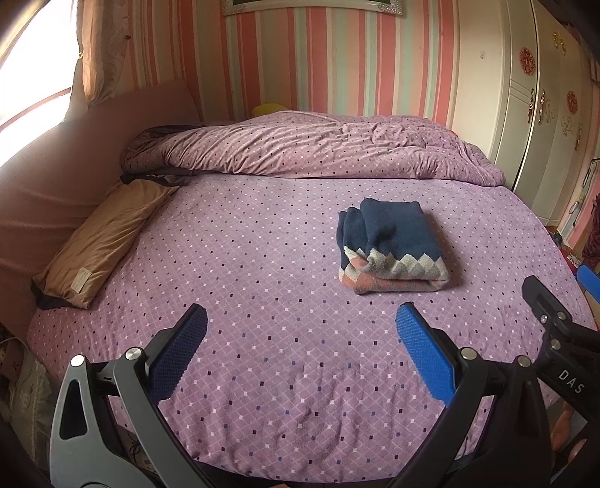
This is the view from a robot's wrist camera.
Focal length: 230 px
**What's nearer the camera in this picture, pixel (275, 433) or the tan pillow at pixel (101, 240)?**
pixel (275, 433)

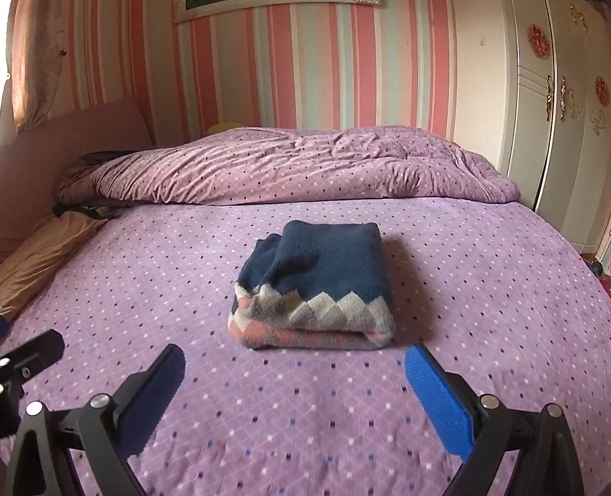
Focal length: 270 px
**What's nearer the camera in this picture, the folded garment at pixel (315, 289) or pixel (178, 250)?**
the folded garment at pixel (315, 289)

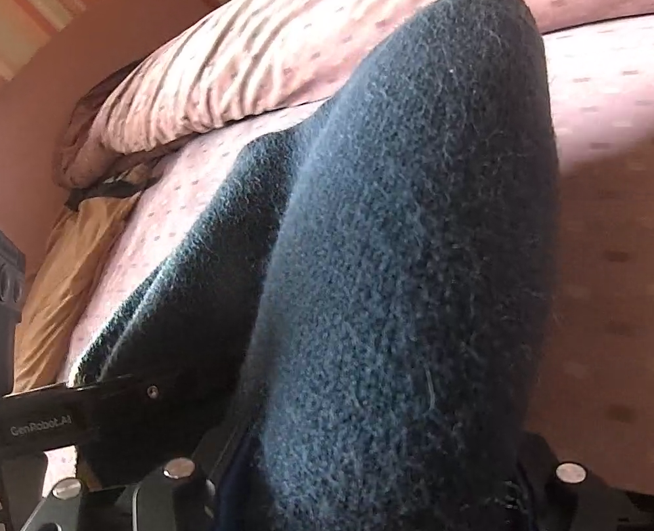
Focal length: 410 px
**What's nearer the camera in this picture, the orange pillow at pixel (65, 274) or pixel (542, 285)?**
pixel (542, 285)

